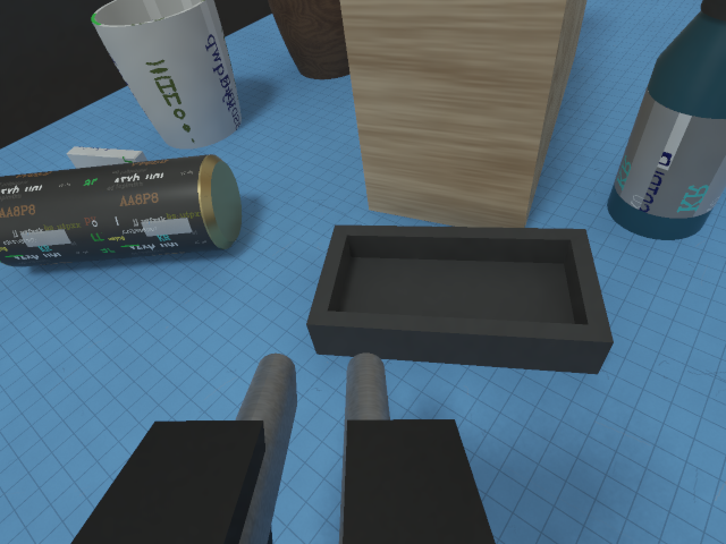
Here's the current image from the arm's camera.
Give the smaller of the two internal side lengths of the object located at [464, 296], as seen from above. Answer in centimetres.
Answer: Around 4.8 centimeters.
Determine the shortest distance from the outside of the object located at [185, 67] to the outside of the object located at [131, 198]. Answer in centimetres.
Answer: Around 7.6 centimeters.
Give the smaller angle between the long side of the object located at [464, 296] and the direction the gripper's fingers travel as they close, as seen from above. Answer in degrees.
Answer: Around 9°.
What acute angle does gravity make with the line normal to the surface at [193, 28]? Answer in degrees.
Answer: Around 89°.
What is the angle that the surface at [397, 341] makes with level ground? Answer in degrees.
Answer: Around 90°.
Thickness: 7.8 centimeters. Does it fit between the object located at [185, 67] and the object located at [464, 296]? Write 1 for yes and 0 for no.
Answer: 1
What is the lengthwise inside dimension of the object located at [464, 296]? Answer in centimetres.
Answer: Around 10.6 centimeters.
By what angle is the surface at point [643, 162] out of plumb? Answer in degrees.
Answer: Around 0°.
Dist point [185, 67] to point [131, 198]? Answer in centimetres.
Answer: Around 12.3 centimeters.
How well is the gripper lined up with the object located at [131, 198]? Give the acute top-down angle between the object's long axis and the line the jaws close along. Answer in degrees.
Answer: Around 0°.
